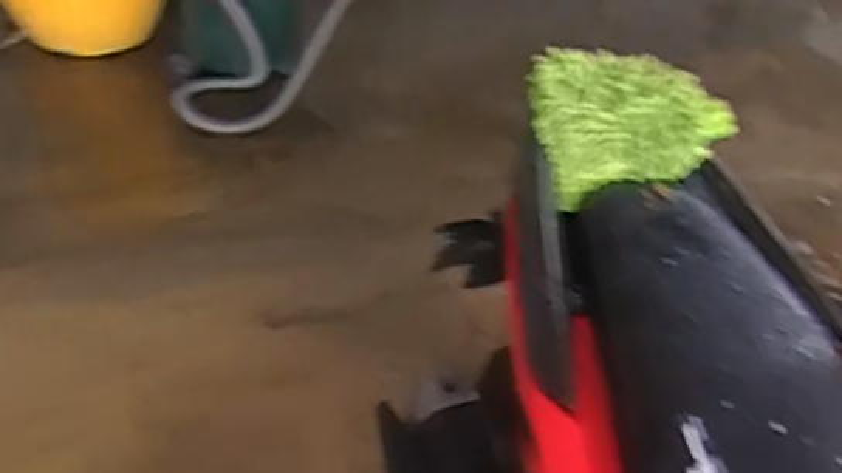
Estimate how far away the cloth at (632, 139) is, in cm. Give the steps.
Endpoints: (532, 129), (739, 129)
Real size ≈ 24.0 cm
Size in pixels = 739 − 532 = 207 px
Focal length ≈ 860 px
Distance = focal length × real size ÷ size in pixels = 860 × 24.0 ÷ 207 = 99.7 cm
